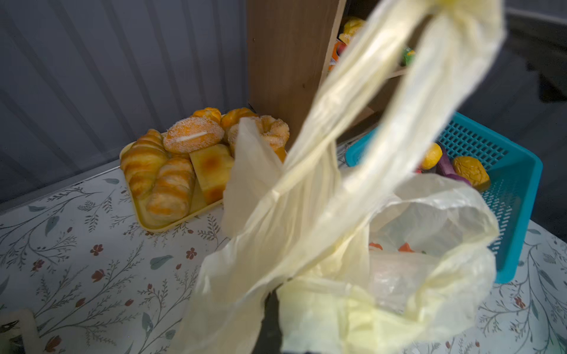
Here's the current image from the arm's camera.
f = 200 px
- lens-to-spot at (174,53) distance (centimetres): 38.6
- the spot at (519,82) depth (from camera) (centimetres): 41.5
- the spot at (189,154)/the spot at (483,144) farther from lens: spot at (483,144)
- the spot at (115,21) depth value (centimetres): 30.9
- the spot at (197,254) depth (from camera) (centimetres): 32.4
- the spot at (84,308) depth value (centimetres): 26.8
